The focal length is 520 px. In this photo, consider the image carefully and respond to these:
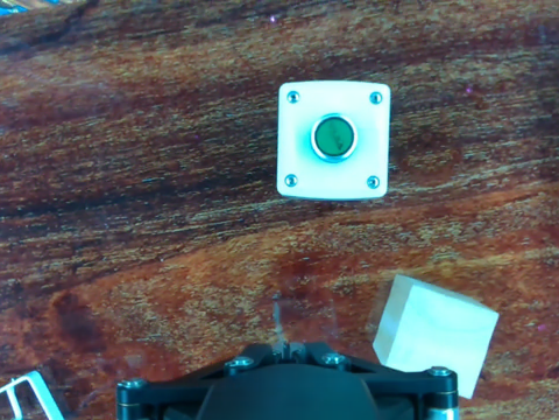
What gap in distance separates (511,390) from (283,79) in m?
0.29

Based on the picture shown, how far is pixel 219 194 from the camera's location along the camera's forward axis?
1.345 ft

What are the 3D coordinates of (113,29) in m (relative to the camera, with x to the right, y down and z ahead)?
(-0.128, -0.139, 0.414)

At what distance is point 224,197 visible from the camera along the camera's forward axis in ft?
1.34

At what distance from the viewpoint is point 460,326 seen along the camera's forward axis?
33.9 centimetres

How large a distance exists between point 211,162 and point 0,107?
17.1 centimetres

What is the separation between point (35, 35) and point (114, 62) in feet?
0.22

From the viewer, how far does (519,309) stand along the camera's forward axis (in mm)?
396

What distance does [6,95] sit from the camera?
1.378 ft

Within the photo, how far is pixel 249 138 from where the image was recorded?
0.41 meters

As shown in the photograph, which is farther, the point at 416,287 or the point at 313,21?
the point at 313,21

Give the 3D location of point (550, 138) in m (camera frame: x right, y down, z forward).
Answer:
(0.204, -0.054, 0.395)

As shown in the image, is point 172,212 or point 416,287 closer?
point 416,287

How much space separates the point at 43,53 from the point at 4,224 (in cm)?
13.8

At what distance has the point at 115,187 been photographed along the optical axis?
41.5cm

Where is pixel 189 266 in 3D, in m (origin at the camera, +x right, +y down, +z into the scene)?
(-0.070, 0.044, 0.412)

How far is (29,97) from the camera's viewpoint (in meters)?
0.42

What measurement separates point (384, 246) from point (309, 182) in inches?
4.12

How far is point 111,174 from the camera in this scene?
41.5 centimetres

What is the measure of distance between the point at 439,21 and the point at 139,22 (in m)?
0.23
